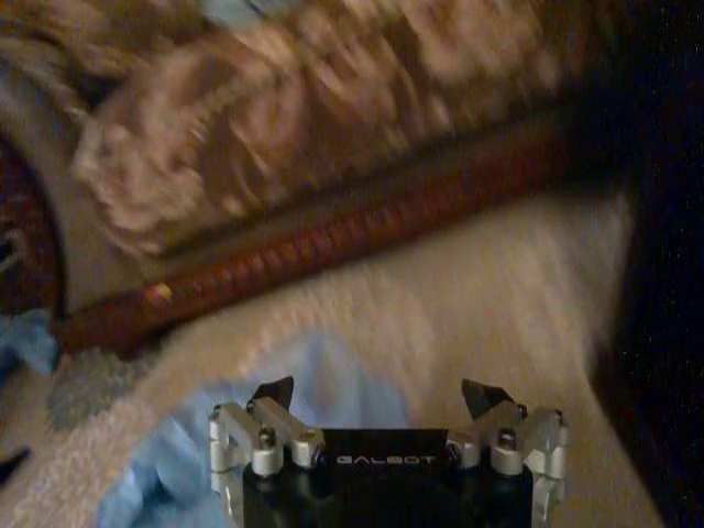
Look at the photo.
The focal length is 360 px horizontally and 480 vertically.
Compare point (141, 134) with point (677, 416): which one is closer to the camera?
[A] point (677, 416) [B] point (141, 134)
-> [A] point (677, 416)
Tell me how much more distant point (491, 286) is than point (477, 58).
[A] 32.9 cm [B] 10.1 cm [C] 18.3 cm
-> [C] 18.3 cm
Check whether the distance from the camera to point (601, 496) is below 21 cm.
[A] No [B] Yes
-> [A] No
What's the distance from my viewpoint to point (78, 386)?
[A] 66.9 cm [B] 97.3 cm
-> [B] 97.3 cm
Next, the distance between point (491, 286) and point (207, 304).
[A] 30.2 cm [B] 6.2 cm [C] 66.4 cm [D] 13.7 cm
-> [C] 66.4 cm
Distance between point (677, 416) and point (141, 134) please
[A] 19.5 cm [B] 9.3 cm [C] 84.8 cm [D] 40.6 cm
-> [C] 84.8 cm
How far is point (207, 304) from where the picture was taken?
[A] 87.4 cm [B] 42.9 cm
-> [A] 87.4 cm
